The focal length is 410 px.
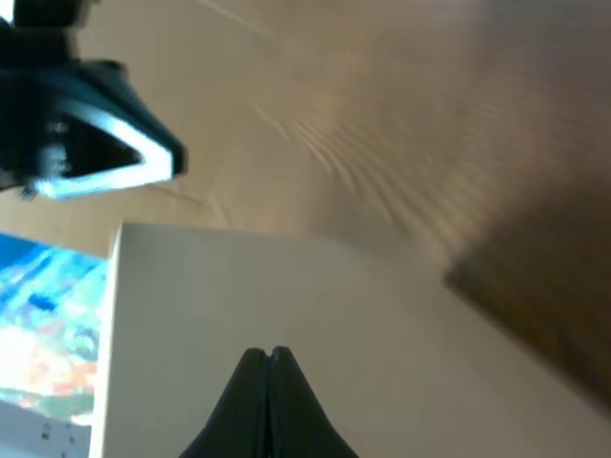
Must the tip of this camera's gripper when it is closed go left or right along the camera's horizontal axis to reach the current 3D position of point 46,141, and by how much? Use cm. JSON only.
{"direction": "left", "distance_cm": 11.9}

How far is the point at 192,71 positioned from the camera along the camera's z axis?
82.6 cm

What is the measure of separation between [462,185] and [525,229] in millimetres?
59

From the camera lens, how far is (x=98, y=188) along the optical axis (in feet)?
0.654

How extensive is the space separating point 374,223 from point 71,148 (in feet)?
0.842

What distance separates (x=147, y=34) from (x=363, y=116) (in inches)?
22.58

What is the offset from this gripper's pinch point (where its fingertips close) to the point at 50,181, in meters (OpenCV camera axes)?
(-0.121, -0.059, 0.105)

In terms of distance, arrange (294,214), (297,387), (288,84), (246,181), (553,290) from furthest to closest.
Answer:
(246,181)
(288,84)
(294,214)
(553,290)
(297,387)

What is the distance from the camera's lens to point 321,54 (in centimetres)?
53.8

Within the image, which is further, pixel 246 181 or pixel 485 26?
pixel 246 181

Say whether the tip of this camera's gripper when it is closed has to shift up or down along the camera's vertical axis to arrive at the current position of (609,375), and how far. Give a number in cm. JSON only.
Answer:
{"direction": "down", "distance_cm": 3.6}

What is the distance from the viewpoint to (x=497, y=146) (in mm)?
290

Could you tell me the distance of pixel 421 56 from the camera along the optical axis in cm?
37.4

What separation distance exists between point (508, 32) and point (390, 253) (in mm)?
181

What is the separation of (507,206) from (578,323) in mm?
80

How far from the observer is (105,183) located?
0.197 meters

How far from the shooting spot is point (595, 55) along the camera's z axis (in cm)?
25.0

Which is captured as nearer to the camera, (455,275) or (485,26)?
(455,275)

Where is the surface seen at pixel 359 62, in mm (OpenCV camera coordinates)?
(57, -181, 456)

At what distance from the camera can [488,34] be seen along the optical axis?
31.7 cm

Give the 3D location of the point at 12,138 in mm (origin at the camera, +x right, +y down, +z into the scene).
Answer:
(-145, -45, 189)

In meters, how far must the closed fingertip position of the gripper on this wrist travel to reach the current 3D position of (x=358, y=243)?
0.305

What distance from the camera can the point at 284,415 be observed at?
2.56 inches

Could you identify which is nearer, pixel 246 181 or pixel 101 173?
pixel 101 173

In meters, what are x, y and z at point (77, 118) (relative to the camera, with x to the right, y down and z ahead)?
(-0.112, -0.054, 0.191)

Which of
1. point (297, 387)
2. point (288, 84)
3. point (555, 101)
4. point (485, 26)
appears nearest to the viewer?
point (297, 387)

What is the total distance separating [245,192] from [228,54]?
35.0 cm
